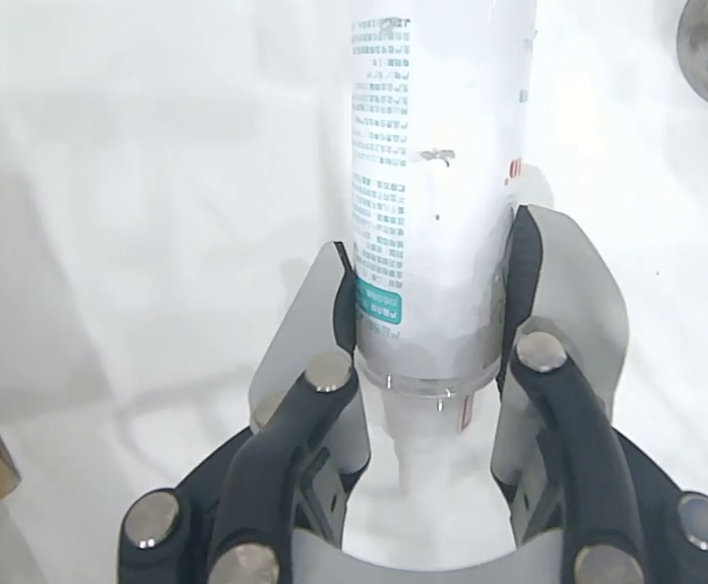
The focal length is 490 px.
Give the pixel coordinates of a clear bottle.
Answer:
(434, 114)

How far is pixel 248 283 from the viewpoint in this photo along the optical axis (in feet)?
0.55

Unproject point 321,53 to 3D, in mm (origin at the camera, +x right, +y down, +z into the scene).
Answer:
(-10, -63, 129)

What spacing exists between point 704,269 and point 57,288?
0.688 feet

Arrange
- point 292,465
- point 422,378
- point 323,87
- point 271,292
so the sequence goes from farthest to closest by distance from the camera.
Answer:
point 271,292 > point 323,87 > point 422,378 > point 292,465

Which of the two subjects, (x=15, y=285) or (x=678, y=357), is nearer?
(x=678, y=357)

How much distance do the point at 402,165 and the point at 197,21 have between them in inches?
3.19

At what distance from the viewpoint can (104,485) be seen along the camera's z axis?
8.93 inches

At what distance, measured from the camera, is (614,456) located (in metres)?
0.07

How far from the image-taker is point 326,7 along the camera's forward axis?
0.405 feet

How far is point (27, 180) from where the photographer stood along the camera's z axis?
174mm

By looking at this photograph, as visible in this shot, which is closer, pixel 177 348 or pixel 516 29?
pixel 516 29

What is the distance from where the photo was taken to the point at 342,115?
135 millimetres

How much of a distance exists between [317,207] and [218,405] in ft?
0.28

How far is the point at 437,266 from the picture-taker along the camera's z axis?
0.10 meters

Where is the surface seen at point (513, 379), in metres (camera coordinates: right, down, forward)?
(0.027, 0.016, 0.084)

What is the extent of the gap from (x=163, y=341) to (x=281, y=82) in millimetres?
100

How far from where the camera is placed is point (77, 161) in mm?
165
